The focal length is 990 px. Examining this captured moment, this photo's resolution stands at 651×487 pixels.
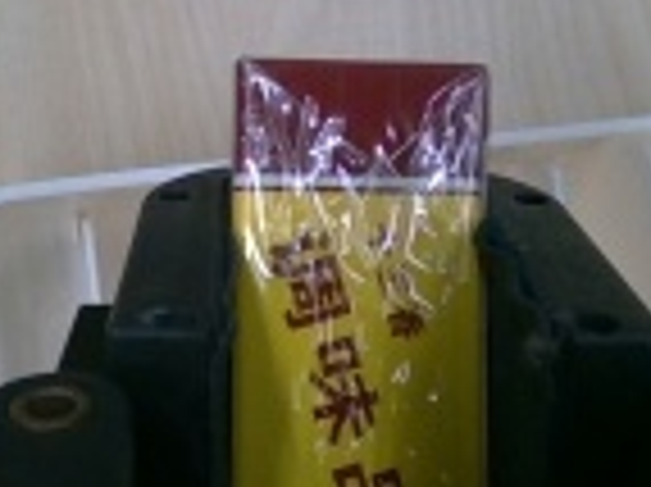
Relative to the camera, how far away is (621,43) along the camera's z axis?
29.9cm

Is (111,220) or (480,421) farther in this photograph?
(111,220)

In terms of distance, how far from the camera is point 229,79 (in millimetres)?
268

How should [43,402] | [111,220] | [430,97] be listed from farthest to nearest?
[111,220] > [430,97] > [43,402]

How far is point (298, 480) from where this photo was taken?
0.292 ft

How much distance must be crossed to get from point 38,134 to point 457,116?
18.6 centimetres

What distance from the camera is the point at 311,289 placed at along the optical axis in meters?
0.091

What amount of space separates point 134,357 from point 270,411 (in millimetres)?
18

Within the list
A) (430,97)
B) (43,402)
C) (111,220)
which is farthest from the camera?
(111,220)

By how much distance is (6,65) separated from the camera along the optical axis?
0.832 feet

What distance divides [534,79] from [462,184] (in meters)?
0.209

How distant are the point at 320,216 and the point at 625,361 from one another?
0.030 m

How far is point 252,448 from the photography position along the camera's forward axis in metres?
0.089

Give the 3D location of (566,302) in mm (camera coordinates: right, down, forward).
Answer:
(18, 4, 79)

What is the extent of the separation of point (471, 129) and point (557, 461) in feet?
0.103

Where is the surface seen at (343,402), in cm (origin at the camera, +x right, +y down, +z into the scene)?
(0.1, 1.4, 9.0)

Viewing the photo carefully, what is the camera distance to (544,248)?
0.290 feet

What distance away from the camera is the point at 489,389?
0.090 m

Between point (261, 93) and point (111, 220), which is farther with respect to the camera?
point (111, 220)

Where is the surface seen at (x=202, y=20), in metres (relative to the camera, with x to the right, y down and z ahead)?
(-0.034, -0.061, 0.267)

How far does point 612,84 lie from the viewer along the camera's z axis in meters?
0.298

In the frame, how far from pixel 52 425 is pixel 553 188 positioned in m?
0.238
